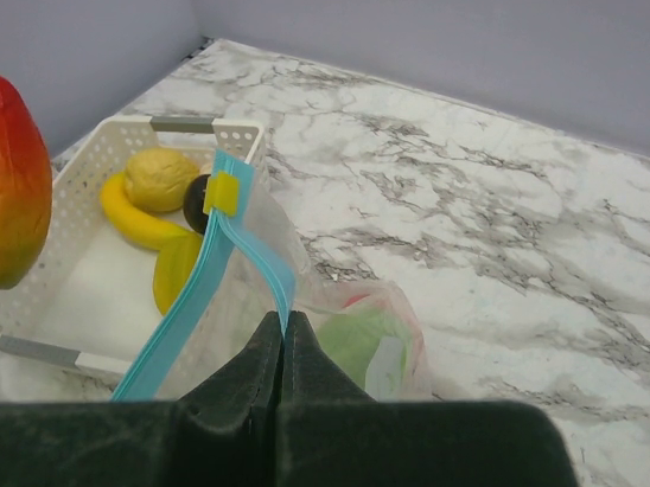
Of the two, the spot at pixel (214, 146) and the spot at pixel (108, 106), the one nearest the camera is the spot at pixel (214, 146).
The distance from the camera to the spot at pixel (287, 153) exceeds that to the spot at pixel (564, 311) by 17.7 centimetres.
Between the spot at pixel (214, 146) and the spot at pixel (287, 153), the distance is 9.6 centimetres.
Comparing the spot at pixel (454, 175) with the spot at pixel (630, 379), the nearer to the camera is the spot at pixel (630, 379).
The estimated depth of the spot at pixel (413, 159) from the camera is 55.9 centimetres.
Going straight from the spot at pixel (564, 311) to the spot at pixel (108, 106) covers 71.2 centimetres.
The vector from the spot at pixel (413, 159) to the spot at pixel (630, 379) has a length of 31.2 centimetres.
